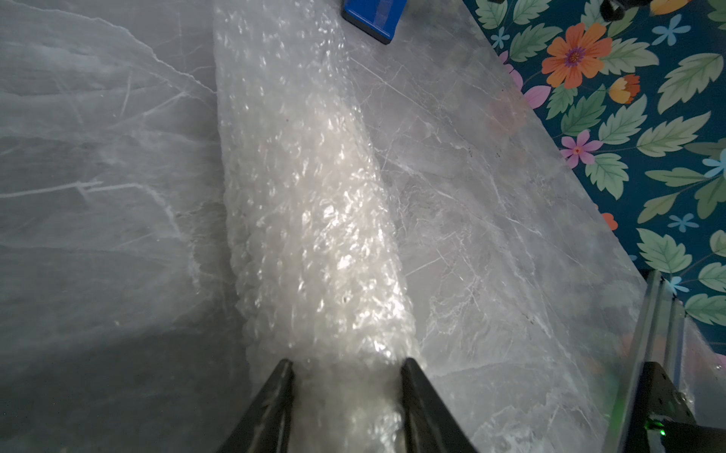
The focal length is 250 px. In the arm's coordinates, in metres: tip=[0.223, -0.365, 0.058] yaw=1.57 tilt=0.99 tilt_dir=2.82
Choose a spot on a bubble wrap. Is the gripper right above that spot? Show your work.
Bubble wrap: at (314, 196)
Going straight down, the gripper lands at: (352, 370)
Offset right in the picture ~ -0.023 m
Offset up in the picture ~ 0.059 m
Picture right, in the arm's axes = (cos(yaw), sin(yaw)) = (cos(1.57), sin(1.57)) = (0.001, 1.000)
Picture up, in the arm's axes = (-sin(yaw), cos(yaw)) = (-1.000, 0.001)
Move = offset right * picture right + offset up * picture up = -0.023 * (0.001, 1.000) + 0.059 * (-1.000, 0.001) = (-0.059, -0.023) m
Goal = tip + move = (0.223, -0.365) + (-0.059, -0.023) = (0.164, -0.388) m
Distance to move = sqrt((-0.059)**2 + (-0.023)**2) = 0.063 m
Lined up (within 0.02 m)? 0.063 >= 0.02, so no
